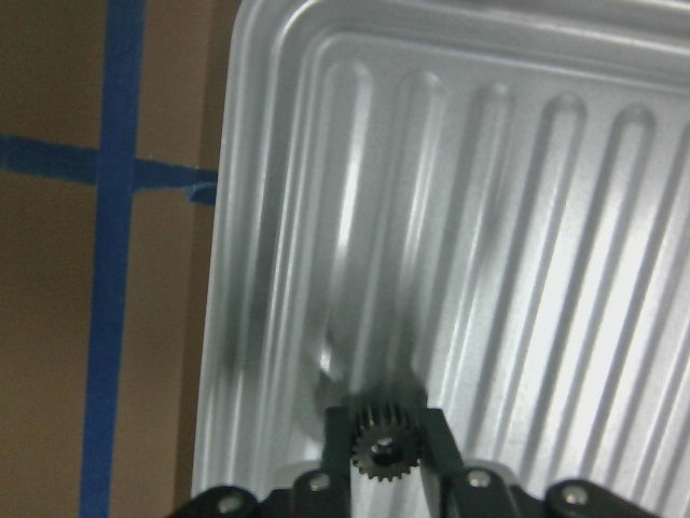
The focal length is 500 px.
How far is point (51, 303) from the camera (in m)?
0.150
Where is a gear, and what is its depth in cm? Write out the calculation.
Pixel: (386, 439)
Opposite edges: (386, 403), (386, 478)
Size in pixels = 478 - 403 = 75 px
Real size ≈ 2.1 cm
Distance from the camera = focal length × real size / size in pixels = 500 × 2.1 / 75 = 14.0 cm
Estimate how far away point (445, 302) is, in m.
0.152
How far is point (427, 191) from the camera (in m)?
0.144
